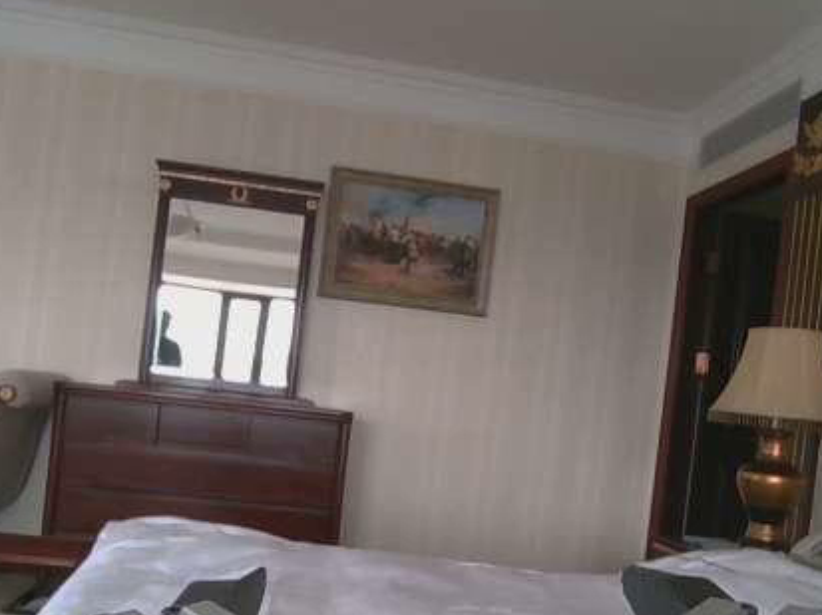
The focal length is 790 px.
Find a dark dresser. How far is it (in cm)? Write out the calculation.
Position in the image: (136, 450)
Endpoints: (50, 458), (344, 467)
Span in the image = √((344 - 50)² + (467 - 458)²) = 294 px
Physical span ≈ 113.7 cm
Distance from the camera = focal length × physical span / span in the image = 790 × 113.7 / 294 = 305.5 cm
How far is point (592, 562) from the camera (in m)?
3.841
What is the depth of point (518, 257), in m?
3.770
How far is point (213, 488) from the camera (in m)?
3.104
